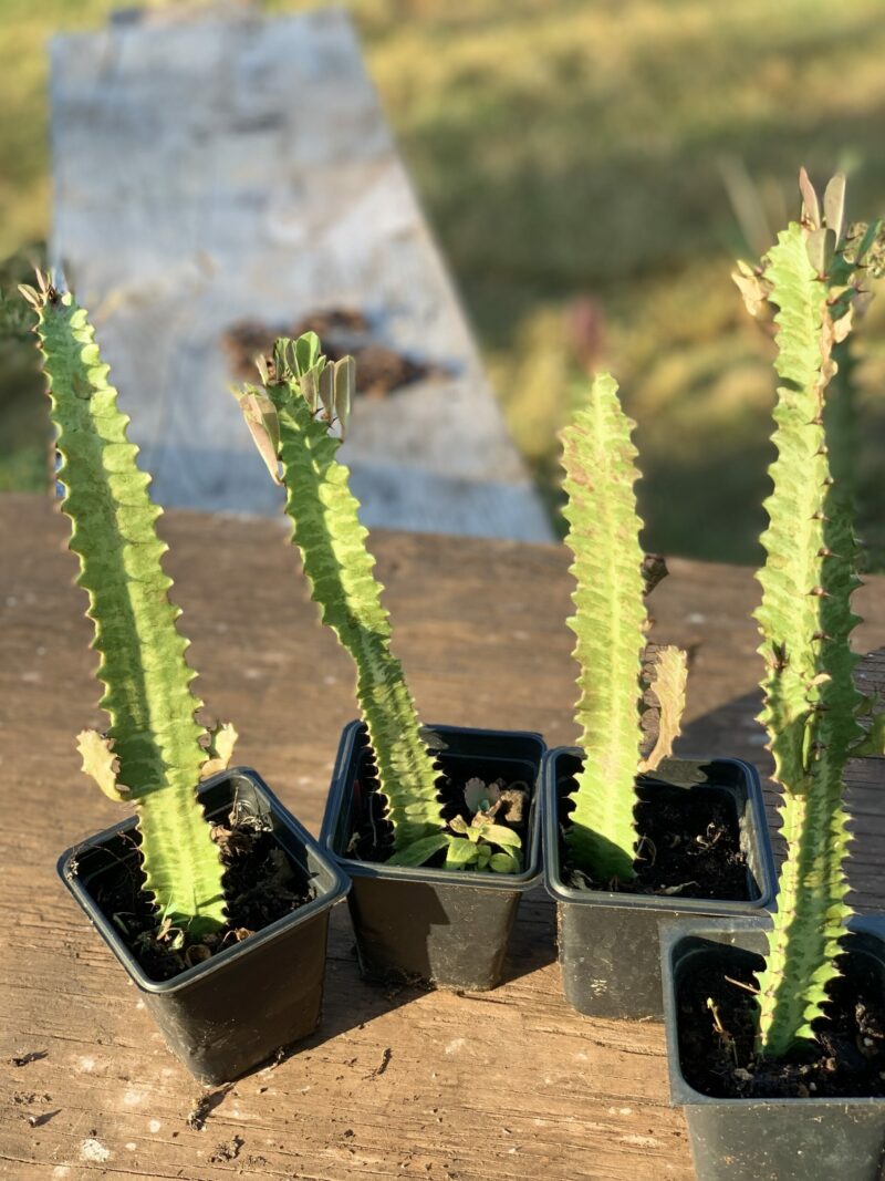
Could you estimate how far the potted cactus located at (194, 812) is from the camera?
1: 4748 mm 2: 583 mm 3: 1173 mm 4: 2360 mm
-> 2: 583 mm
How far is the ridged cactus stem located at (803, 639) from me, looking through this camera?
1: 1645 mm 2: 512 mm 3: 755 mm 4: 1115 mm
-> 2: 512 mm
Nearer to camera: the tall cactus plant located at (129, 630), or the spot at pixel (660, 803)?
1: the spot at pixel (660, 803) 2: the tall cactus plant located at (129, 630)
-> 2: the tall cactus plant located at (129, 630)
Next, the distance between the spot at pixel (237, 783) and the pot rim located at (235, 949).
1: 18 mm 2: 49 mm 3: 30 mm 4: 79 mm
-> 4: 79 mm
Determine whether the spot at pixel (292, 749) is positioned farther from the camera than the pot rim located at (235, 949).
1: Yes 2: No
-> 1: Yes
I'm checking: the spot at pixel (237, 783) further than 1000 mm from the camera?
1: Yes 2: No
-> 2: No
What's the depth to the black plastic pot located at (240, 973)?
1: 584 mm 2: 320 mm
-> 1: 584 mm
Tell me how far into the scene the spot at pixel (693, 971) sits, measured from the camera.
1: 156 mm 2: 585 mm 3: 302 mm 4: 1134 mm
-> 2: 585 mm
